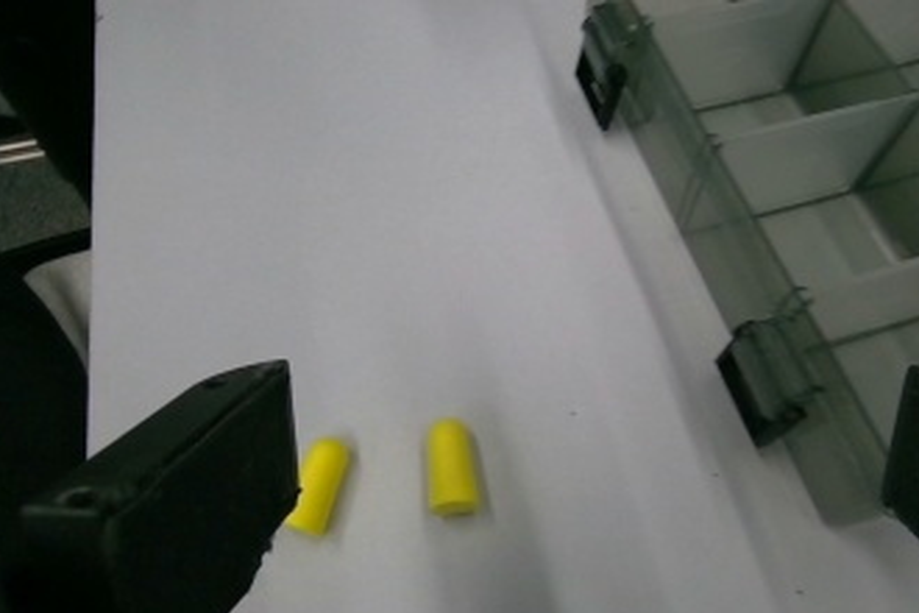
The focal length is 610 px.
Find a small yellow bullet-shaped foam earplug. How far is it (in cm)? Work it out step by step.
Position in the image: (327, 461)
Opposite edges: (303, 532), (333, 439)
Size in the image = √((333 - 303)² + (532 - 439)²) = 98 px
True size ≈ 2.4 cm
Depth = focal length · true size / size in the image = 610 · 2.4 / 98 = 14.9 cm
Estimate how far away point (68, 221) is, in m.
0.953
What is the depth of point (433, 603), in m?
0.150
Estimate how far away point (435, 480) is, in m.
0.154
